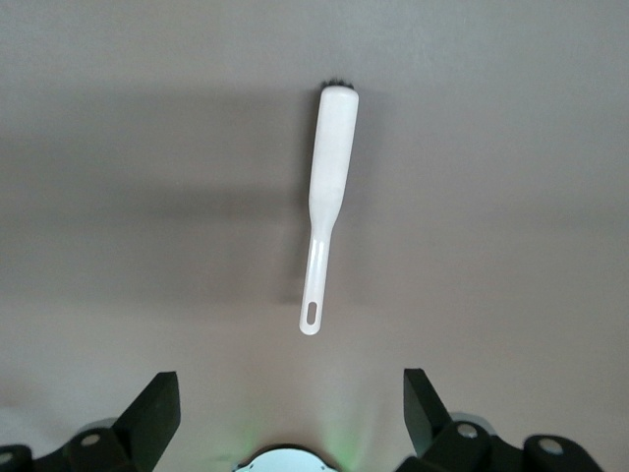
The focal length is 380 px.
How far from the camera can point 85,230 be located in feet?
1.55

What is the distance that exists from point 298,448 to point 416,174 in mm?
497

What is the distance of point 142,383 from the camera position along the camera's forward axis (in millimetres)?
575

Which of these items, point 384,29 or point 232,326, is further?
point 232,326

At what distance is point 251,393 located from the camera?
0.59 meters

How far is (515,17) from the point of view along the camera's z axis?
0.38m

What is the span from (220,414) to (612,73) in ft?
2.25

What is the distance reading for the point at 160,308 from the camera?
1.707 ft

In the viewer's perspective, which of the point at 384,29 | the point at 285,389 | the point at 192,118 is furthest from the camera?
the point at 285,389

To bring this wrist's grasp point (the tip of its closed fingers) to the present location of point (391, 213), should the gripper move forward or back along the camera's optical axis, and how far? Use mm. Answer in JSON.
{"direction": "forward", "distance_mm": 303}

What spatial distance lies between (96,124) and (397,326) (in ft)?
1.49

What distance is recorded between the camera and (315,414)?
607 mm

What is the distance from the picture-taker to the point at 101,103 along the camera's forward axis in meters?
0.41

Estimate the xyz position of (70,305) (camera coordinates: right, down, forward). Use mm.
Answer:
(-338, 93, 516)

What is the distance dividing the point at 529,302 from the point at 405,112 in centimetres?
31.7

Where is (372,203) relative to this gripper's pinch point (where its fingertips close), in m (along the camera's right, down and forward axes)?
(0.078, -0.101, 0.297)

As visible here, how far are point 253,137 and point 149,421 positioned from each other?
349mm

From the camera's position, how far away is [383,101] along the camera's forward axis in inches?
16.29

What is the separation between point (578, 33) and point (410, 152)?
20.2 centimetres

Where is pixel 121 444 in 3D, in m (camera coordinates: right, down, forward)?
(-0.055, 0.058, 0.106)

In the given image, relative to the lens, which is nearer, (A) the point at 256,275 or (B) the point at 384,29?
(B) the point at 384,29

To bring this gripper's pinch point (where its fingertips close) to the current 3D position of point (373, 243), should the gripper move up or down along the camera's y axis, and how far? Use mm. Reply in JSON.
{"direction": "up", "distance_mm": 52}

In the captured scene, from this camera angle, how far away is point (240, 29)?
0.38 metres

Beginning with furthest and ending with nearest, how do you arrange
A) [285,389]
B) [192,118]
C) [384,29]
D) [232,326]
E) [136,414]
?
[285,389] → [232,326] → [192,118] → [384,29] → [136,414]

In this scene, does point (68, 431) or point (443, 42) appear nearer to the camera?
point (443, 42)

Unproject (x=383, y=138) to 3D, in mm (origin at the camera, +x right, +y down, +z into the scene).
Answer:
(75, -112, 430)

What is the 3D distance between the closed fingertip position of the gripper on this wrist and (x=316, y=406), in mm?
483
